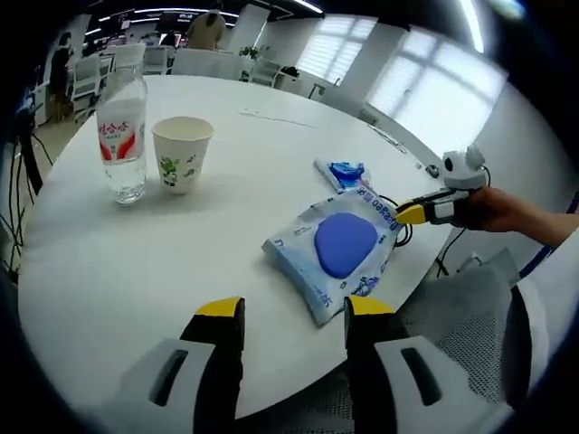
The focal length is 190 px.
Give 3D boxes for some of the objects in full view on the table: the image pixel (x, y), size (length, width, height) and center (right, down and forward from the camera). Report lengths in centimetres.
small blue tissue pack: [341, 246]; [19.9, 13.0, 4.9]; [7.6, 3.1, 23.5] cm

